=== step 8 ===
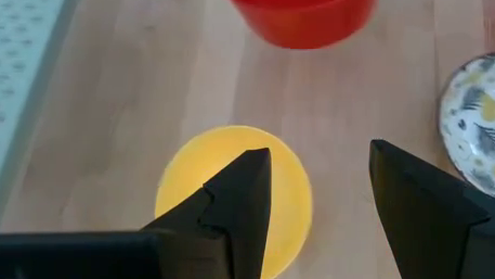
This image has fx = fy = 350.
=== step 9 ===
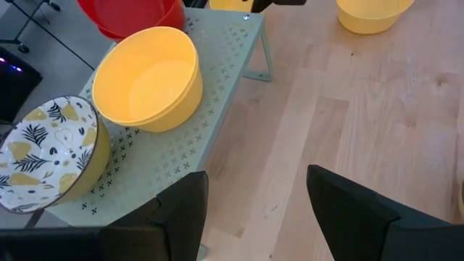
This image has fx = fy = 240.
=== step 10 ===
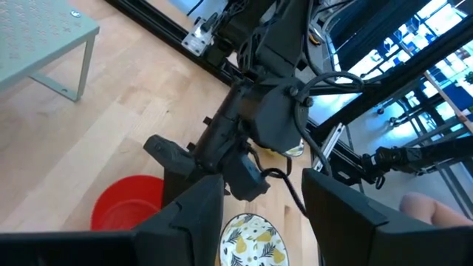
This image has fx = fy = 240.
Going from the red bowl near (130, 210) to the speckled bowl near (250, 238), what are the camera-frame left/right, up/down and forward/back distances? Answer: right 157 mm, down 64 mm, forward 69 mm
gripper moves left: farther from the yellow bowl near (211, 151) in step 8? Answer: no
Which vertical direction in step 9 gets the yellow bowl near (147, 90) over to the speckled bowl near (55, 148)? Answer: down
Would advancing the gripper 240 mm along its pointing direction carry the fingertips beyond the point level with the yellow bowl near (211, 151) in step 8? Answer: yes
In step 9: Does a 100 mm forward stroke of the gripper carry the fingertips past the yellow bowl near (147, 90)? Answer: no
